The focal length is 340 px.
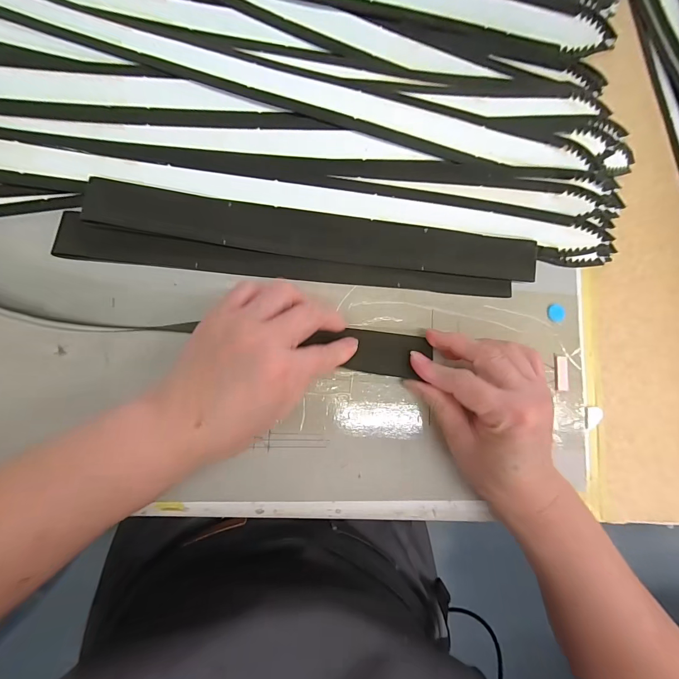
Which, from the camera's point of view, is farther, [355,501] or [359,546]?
[359,546]

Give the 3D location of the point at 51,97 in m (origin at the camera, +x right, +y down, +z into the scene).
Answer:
(-0.201, -0.168, 0.239)

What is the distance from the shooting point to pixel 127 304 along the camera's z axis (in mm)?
260

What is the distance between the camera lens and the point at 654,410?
0.306 m

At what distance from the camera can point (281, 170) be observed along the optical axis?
0.867 feet

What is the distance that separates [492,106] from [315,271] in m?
0.191

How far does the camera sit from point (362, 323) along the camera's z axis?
28.3 cm

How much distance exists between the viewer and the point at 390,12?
0.284m

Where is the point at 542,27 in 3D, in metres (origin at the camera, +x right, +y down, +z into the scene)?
(0.173, -0.267, 0.293)

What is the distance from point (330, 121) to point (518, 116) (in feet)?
0.491

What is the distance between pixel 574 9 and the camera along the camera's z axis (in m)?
0.284

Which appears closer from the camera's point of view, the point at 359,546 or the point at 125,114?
the point at 125,114

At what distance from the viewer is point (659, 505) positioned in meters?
0.295

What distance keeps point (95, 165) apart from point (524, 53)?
0.368m

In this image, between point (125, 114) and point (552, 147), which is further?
point (552, 147)

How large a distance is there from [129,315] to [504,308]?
307 millimetres

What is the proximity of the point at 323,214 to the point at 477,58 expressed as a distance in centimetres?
20.0

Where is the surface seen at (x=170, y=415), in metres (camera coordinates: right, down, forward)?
(-0.095, 0.043, 0.193)

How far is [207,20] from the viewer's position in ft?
0.921

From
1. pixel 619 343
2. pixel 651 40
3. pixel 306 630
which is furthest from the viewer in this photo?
pixel 651 40

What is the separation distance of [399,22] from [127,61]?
21.6cm

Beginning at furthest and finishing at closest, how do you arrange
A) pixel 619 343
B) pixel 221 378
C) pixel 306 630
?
pixel 619 343
pixel 306 630
pixel 221 378

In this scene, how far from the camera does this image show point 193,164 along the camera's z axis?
25.4 centimetres
